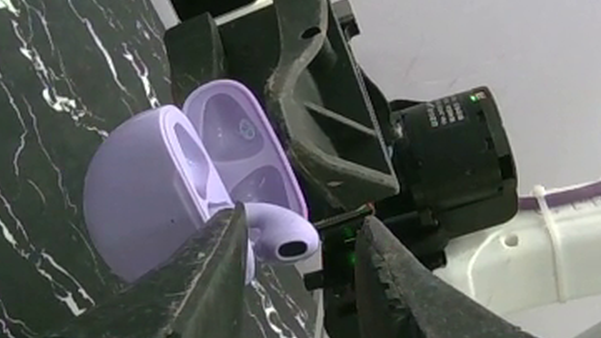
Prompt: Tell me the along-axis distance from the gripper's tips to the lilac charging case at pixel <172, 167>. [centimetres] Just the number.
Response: 0.9

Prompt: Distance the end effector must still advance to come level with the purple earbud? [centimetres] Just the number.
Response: 0.6

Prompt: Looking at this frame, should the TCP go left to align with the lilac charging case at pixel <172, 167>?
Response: yes

